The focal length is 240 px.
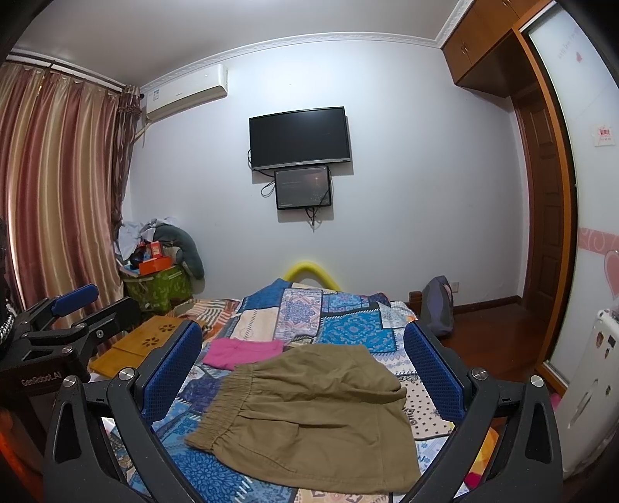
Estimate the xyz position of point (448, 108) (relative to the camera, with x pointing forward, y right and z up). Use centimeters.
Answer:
(144.1, 122.9, 124.8)

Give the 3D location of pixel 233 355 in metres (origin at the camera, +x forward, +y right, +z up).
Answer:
(0.709, -0.226, -0.321)

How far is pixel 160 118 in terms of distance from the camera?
1.752m

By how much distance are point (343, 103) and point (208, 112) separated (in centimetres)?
114.7

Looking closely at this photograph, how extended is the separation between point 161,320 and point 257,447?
0.966 m

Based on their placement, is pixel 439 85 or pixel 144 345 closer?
pixel 144 345

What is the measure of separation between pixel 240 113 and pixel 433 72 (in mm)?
1741

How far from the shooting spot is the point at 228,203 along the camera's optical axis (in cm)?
181.6

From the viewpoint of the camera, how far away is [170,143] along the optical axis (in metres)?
1.781

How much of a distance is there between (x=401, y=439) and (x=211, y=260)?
1888 mm

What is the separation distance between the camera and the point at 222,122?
1698mm

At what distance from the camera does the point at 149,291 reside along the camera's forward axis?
1.511 m

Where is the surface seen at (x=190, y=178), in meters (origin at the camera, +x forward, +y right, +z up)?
(1.814, -0.957, 0.677)

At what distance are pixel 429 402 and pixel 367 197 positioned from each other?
1.509 meters

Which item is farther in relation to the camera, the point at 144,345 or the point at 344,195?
the point at 344,195

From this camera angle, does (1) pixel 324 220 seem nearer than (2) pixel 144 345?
No

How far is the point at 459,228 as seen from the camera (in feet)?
5.346

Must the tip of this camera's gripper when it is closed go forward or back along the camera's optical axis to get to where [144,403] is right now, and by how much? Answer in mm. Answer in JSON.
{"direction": "back", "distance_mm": 74}

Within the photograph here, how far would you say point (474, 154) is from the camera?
1487 mm

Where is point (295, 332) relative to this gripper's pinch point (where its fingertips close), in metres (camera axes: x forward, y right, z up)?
(0.699, -0.025, -0.236)

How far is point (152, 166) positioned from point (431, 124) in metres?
2.512

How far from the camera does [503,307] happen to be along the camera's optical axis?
166.1cm

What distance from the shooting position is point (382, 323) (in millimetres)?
757

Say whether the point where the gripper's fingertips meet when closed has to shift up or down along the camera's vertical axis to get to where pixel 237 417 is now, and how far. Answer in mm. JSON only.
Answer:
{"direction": "down", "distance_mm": 247}

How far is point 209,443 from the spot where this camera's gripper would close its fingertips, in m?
0.327
